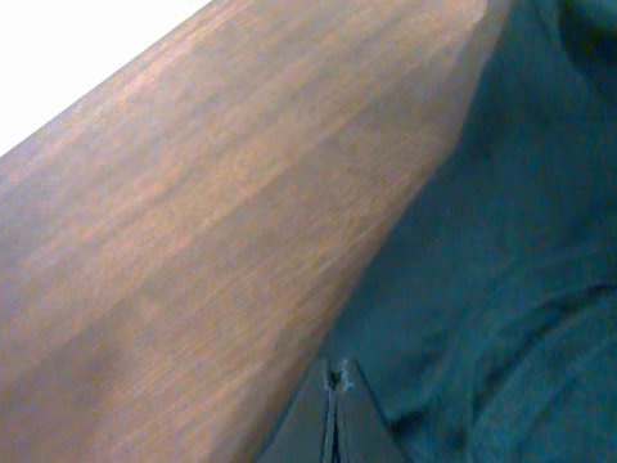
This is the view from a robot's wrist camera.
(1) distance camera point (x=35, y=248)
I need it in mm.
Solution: 285 millimetres.
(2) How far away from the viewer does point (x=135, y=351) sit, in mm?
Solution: 252 millimetres.
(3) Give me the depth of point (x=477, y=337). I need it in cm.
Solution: 21.2 centimetres.
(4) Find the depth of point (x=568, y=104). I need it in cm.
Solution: 23.3 centimetres.
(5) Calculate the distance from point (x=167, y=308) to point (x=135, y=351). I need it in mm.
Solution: 31 millimetres.
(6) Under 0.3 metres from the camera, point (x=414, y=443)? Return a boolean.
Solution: True
